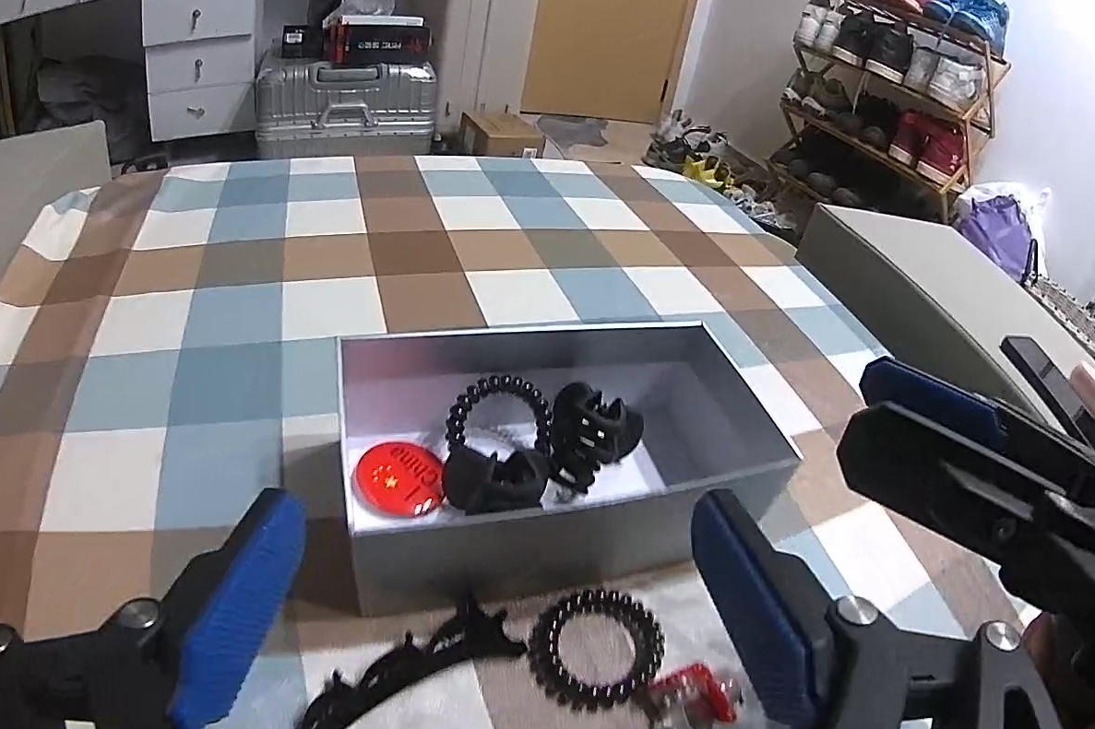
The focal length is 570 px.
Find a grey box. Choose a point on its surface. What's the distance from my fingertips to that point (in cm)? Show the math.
Where the fingertips would meet: pixel (496, 497), depth ≈ 13.1 cm
Grey box: pixel (708, 433), depth ≈ 27.3 cm
Forward = object depth - fingertip depth = 27.3 - 13.1 = 14.2 cm
Right of the fingertips ≈ 10.8 cm
Down from the fingertips ≈ 0.8 cm
Total distance = √(forward² + right² + down²) = √(14.2² + 10.8² + 0.8²) = 17.9 cm
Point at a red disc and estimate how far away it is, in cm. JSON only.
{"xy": [396, 475], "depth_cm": 24.9}
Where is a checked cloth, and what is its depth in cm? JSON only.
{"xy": [150, 366], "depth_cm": 28.6}
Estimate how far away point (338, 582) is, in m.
0.212
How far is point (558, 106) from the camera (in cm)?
225.3
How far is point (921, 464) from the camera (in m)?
0.085
